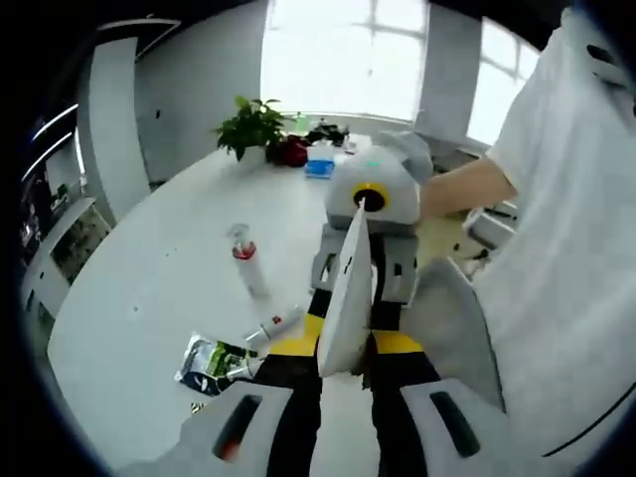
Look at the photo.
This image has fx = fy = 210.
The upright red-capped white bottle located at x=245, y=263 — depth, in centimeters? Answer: Approximately 33.0 centimeters.
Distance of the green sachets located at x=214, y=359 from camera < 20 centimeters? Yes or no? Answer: No
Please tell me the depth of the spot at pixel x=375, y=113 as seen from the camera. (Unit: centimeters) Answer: I'd say 191.4 centimeters.
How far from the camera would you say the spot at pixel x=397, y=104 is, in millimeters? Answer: Roughly 1811 millimeters.
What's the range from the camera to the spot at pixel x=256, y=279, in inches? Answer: 14.4 inches.
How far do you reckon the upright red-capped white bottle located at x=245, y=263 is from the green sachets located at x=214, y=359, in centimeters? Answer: About 19.0 centimeters apart.
